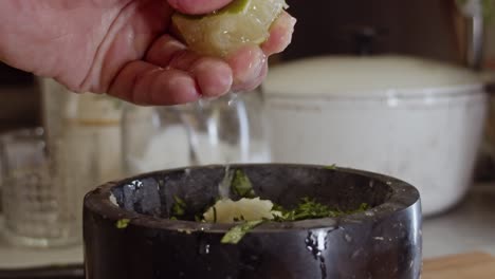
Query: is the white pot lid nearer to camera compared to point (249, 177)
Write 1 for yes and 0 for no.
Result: 0
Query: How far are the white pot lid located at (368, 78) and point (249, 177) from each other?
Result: 1.4 feet
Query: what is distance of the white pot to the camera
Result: 4.3 feet
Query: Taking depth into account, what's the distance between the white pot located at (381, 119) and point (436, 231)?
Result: 0.5 feet
